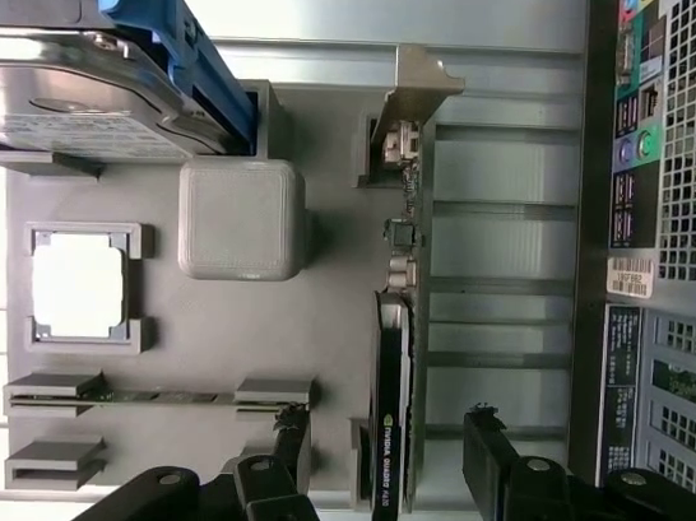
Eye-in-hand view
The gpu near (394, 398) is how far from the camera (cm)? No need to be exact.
Around 19 cm.
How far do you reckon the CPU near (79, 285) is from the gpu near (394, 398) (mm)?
Around 163 mm.
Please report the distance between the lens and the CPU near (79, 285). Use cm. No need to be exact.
Around 24 cm.
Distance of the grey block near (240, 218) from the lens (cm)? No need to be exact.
Around 12 cm.
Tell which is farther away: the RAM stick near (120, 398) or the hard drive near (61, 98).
The RAM stick.
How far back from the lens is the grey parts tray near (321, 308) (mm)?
Around 260 mm.
